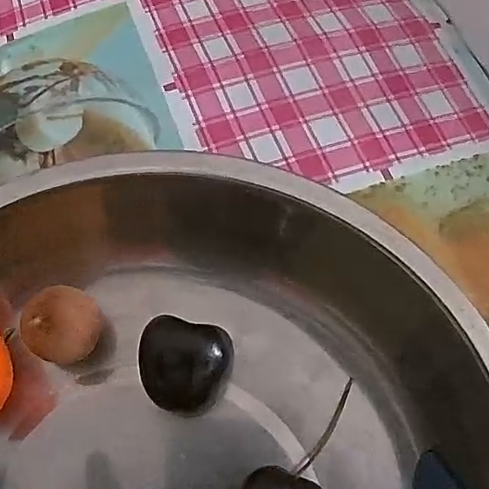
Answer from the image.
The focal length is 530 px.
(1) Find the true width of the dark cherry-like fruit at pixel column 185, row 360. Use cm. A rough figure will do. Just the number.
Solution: 3
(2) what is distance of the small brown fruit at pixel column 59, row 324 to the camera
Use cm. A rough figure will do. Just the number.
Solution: 16
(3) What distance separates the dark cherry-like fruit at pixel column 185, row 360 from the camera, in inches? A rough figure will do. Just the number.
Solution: 6
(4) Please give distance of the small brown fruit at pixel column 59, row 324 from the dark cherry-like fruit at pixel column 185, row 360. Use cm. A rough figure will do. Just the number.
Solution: 4
